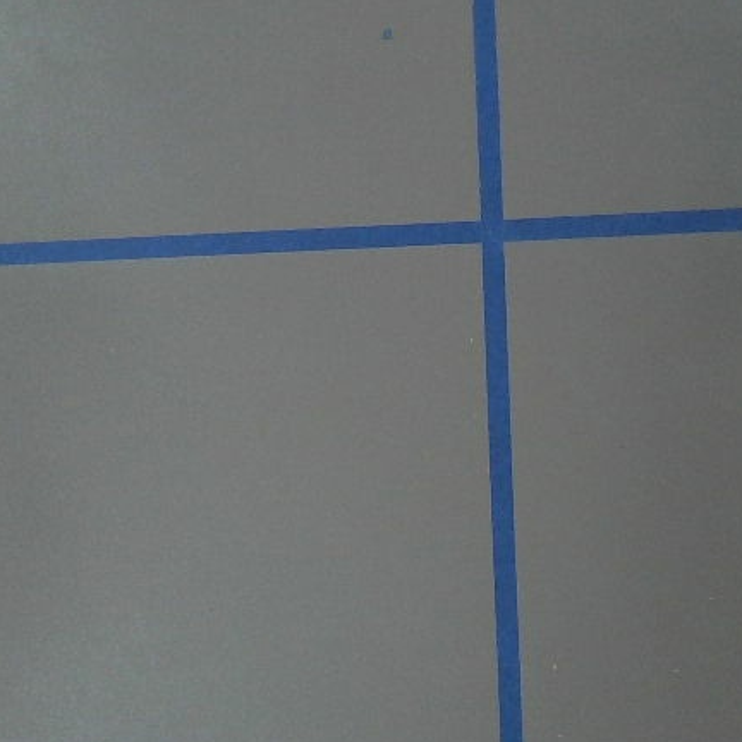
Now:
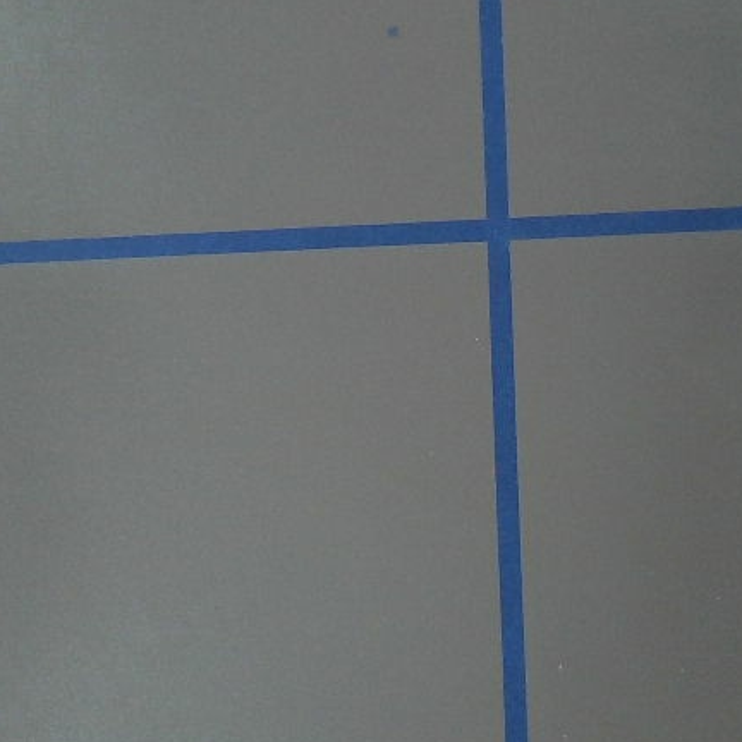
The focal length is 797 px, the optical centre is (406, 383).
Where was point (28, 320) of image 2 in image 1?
[24, 322]
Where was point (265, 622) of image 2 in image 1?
[260, 623]
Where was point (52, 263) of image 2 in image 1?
[48, 265]
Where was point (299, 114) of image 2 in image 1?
[294, 116]
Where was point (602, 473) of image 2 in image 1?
[596, 473]
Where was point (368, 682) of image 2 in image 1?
[363, 683]
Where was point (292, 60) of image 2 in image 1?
[287, 63]
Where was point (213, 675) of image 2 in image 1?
[209, 676]
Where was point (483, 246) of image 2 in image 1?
[478, 248]
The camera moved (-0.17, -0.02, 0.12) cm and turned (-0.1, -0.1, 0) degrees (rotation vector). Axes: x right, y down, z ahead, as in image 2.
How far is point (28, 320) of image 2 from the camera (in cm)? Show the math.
In image 1: (24, 322)
Lens distortion: small
Without the rotation = (24, 322) rotated by (0.1, 0.1, 0) degrees = (26, 321)
Disparity in x = 26 - 28 = -2 px, too small to triangulate
Estimated depth ≈ 37.2 cm
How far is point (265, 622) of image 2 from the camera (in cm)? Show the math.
In image 1: (260, 623)
Lens distortion: small
Without the rotation = (260, 623) rotated by (0.1, 0.1, 0) degrees = (262, 621)
Disparity in x = 262 - 265 = -3 px, too small to triangulate
Estimated depth ≈ 36.8 cm
